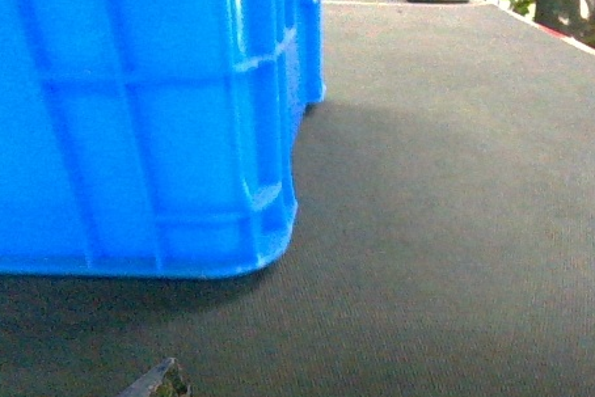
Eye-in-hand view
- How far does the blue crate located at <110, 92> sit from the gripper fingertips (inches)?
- ~5.9in.
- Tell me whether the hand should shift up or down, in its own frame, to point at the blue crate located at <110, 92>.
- Up.
